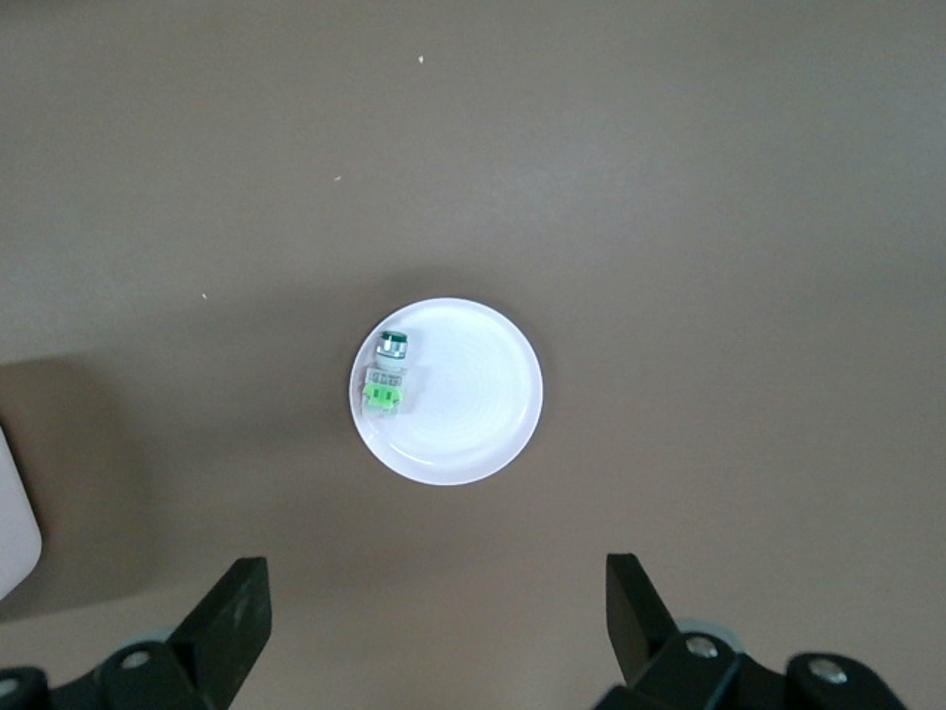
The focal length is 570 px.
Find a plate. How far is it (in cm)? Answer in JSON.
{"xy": [464, 420], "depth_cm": 57.1}
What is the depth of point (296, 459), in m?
0.57
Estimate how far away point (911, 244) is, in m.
0.56
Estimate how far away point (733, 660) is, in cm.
10.0
